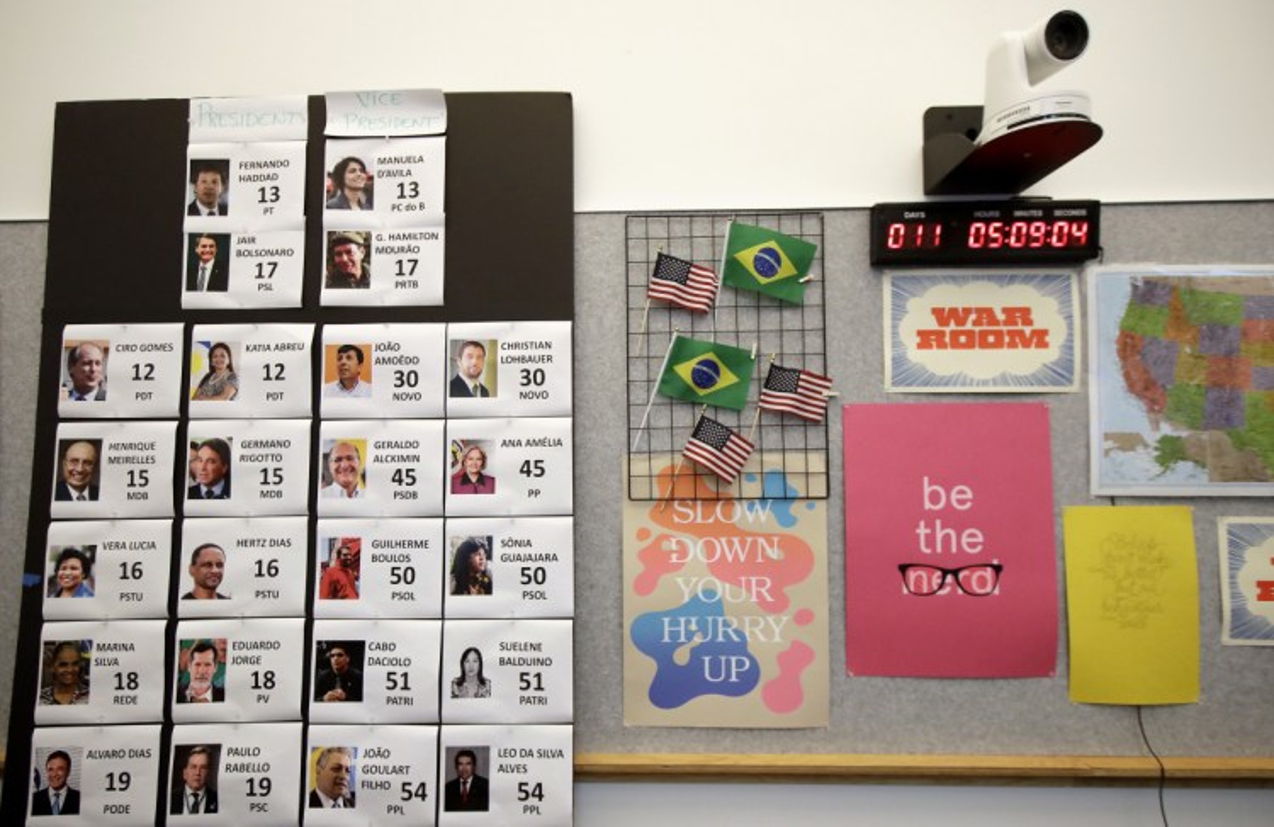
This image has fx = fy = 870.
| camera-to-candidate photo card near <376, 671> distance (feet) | 6.0 |
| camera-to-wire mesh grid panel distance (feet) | 6.4 |
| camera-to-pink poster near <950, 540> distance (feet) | 6.2 |
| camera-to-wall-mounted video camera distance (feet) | 5.6 |
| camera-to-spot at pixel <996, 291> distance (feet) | 6.3 |
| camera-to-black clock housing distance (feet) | 6.2 |
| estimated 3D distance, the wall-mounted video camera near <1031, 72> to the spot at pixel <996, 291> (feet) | 1.5 |
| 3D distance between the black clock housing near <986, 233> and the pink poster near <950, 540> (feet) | 2.2 |
